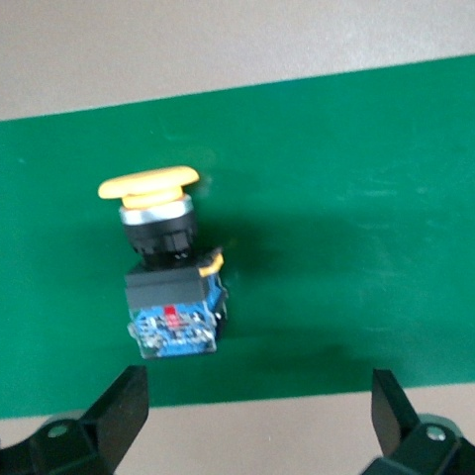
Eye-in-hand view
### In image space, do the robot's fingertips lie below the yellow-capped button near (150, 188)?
yes

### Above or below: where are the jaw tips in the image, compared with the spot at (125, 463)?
above

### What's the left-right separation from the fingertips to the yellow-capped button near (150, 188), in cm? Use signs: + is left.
4.4

